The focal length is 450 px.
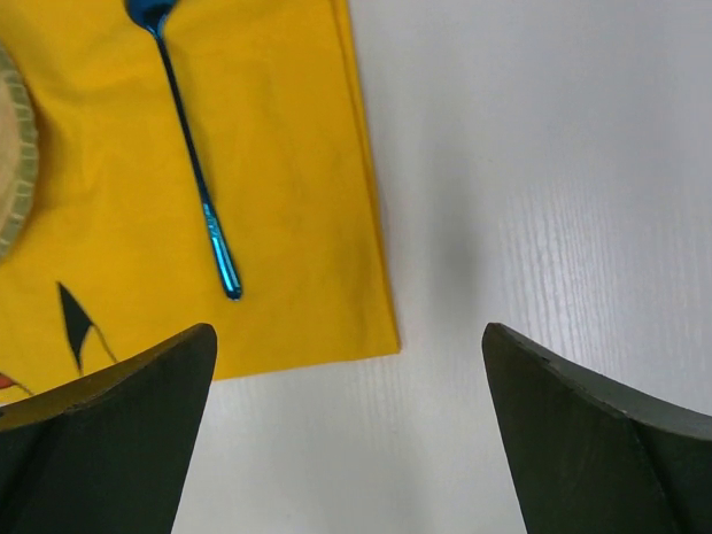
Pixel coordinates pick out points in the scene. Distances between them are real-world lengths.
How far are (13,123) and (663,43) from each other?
14.14 inches

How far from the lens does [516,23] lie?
0.730 feet

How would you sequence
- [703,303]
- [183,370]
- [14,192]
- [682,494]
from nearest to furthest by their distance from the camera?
[682,494], [183,370], [703,303], [14,192]

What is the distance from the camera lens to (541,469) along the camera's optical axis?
10.4cm

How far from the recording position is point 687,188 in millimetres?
214

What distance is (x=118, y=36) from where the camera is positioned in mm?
264

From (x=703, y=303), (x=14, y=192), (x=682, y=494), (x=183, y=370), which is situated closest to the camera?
(x=682, y=494)

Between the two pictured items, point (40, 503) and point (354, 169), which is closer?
point (40, 503)

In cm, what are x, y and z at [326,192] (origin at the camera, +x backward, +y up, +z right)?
(-24.8, 4.1, -1.6)

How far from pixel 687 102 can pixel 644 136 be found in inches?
0.90

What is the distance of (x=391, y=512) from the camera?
10.31 inches

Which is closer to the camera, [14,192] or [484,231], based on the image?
[484,231]

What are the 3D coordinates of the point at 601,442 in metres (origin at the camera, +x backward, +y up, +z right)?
(-0.079, -0.032, 0.044)

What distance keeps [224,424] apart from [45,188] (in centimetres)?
18.8

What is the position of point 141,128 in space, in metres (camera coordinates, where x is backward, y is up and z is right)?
(-0.266, 0.082, -0.127)

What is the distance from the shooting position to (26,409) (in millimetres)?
80

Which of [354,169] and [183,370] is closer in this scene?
[183,370]

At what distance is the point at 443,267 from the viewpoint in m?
0.241

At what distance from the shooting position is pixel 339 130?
9.57 inches

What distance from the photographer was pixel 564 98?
22.1 centimetres

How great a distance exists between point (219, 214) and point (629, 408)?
0.750ft

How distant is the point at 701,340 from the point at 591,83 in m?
0.138

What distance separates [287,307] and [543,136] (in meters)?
0.164
